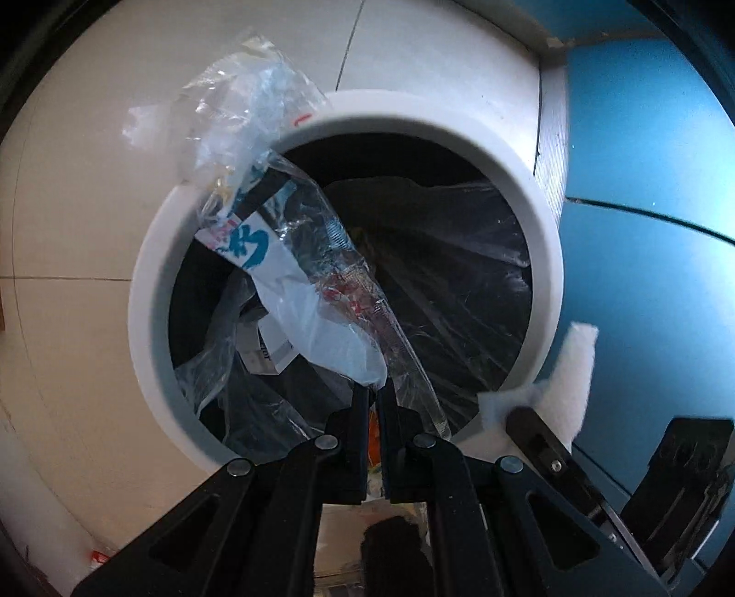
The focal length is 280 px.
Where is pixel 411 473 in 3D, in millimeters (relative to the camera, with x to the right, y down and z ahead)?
(13, 47, 70)

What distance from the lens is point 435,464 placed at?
0.067 m

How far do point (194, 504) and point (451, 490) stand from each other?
0.063 meters

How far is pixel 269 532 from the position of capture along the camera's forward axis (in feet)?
0.132

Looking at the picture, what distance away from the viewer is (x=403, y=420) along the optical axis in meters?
0.091

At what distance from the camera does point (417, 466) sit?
0.073 meters

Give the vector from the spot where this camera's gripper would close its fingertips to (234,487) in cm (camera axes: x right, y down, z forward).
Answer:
(-3.2, 0.8, -7.9)

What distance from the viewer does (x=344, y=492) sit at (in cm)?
6.8

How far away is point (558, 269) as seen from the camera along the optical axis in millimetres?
163

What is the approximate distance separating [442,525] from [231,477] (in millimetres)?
51

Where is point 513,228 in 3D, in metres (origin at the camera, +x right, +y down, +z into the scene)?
(0.095, -0.052, 0.159)

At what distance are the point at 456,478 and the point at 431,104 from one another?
0.153 m

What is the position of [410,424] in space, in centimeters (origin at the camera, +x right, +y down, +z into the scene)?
(1.5, 4.0, 9.1)

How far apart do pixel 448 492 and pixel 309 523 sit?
33mm

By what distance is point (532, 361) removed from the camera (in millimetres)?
189

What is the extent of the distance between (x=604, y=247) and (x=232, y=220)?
477 mm

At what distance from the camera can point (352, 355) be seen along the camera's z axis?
0.116m

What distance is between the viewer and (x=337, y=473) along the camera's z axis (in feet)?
0.237
